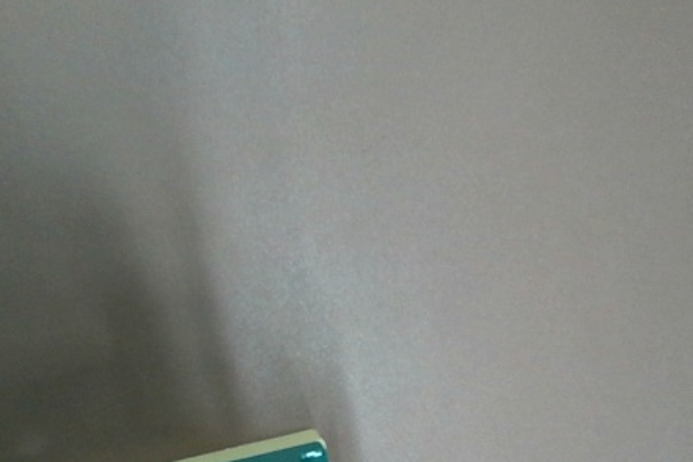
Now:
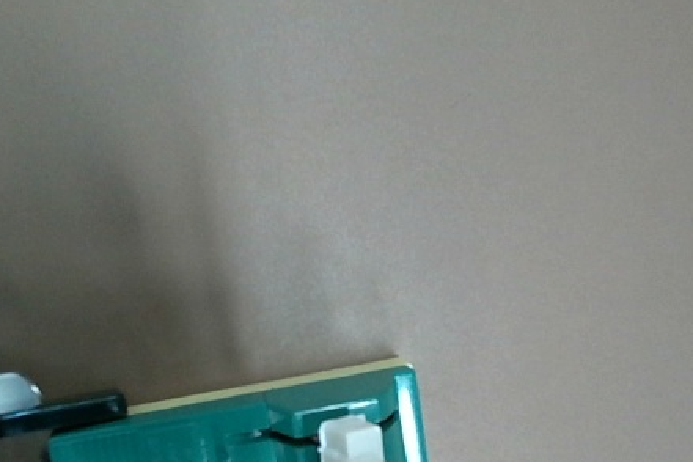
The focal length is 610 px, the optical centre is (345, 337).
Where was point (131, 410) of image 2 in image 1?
out of view
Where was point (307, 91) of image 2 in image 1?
[196, 139]
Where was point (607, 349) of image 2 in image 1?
[542, 405]
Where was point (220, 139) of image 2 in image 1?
[98, 194]
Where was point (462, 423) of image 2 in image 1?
out of view
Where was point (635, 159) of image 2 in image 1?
[563, 201]
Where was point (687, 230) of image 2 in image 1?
[621, 273]
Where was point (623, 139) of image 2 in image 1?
[548, 179]
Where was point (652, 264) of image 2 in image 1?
[587, 312]
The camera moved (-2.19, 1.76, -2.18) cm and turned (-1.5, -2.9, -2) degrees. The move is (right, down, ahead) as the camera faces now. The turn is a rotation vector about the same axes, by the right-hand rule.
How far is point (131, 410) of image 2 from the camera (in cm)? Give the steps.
Match in image 1: out of view, so can't triangulate
Depth by eye: about 20.6 cm
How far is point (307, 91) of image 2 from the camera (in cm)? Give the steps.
Match in image 1: (196, 139)
Lens distortion: small
Without the rotation = (196, 139) rotated by (1.5, 2.9, 2) degrees = (234, 119)
Parallax in x = 234 - 307 = -73 px
Pixels from centre = 234 - 345 = -111 px
Depth = (focal length * move right - pixels from centre * move ahead) / parallax = (610 * (-2.19) - (-111) * (-2.18)) / (-73) = (-1335.9 - 241.98) / (-73) = -1577.88 / (-73) = 21.6 cm
